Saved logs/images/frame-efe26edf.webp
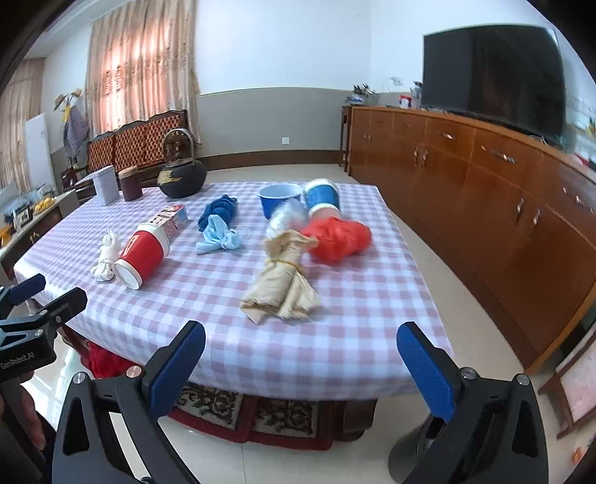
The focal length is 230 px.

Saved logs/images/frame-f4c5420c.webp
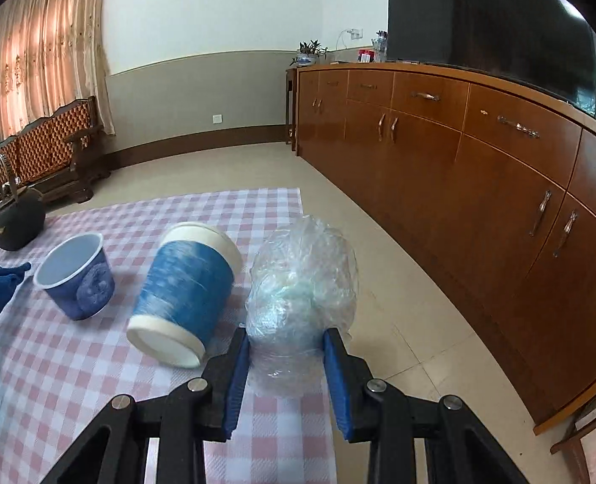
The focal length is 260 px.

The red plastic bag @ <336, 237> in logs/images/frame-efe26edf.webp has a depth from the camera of twenty-nine centimetres.
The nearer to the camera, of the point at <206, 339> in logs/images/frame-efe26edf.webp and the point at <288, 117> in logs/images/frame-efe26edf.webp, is the point at <206, 339> in logs/images/frame-efe26edf.webp.
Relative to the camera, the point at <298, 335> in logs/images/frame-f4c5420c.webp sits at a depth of ten centimetres.
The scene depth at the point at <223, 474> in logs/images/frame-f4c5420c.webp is nine centimetres.
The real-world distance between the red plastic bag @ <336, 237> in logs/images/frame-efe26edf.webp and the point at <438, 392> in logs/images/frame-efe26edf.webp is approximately twenty-four centimetres.
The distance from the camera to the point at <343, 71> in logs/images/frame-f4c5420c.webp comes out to one hundred seventeen centimetres.
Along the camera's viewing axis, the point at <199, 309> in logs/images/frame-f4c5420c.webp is fourteen centimetres out.
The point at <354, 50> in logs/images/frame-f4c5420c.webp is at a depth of one hundred fifty-eight centimetres.
